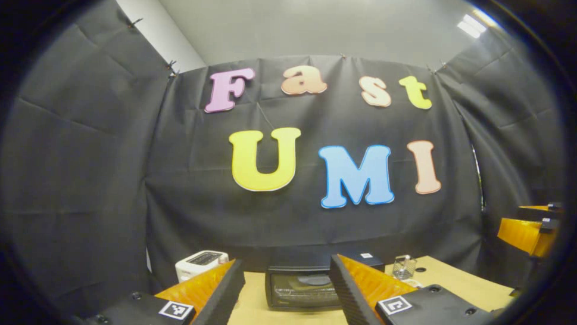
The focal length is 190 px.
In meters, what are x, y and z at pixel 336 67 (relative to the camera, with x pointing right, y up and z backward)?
(0.325, 0.727, -1.112)

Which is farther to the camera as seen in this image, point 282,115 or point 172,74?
point 172,74

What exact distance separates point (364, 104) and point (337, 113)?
7.37 inches

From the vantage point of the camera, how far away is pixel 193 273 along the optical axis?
17.50 inches

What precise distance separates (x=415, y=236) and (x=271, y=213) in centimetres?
74.6

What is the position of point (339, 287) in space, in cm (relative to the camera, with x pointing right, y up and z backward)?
(3.8, -10.1, -10.5)

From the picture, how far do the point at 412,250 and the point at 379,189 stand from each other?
0.420 m

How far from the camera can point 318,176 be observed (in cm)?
86.8

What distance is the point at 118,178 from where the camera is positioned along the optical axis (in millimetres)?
619

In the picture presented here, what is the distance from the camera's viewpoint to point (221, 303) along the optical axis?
7.6 centimetres

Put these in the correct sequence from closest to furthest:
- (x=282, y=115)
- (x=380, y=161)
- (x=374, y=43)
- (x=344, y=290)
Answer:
(x=344, y=290) < (x=380, y=161) < (x=282, y=115) < (x=374, y=43)

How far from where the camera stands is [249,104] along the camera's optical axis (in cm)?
104.0

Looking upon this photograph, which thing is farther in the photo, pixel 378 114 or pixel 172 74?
pixel 172 74

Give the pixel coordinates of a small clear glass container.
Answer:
(404,266)

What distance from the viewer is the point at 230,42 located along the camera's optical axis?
201.1 centimetres

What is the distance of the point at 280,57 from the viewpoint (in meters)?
1.187

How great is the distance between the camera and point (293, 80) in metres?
1.076

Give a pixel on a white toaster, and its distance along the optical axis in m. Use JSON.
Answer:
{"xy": [200, 265], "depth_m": 0.506}

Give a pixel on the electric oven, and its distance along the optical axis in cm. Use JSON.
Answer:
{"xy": [302, 287], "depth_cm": 44.4}

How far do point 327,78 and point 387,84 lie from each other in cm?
40.9
